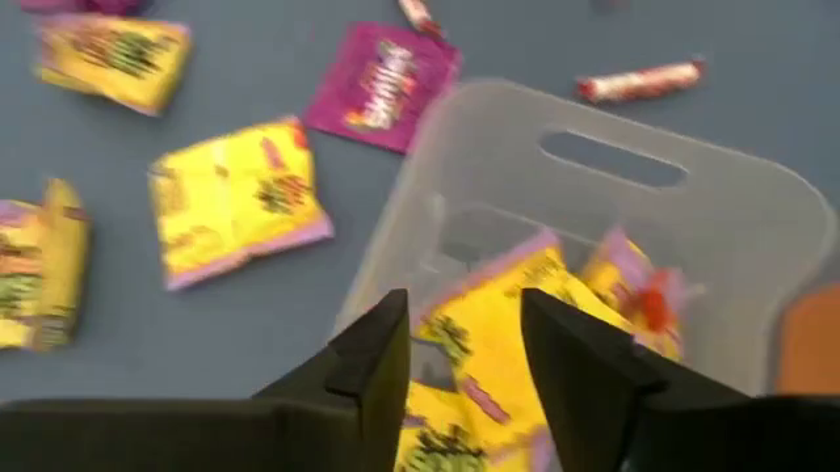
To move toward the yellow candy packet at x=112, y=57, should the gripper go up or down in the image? Up.
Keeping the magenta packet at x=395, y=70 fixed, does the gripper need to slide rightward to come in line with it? No.
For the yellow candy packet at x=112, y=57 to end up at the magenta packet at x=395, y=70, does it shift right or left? Right.
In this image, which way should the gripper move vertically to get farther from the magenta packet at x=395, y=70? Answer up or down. Down.
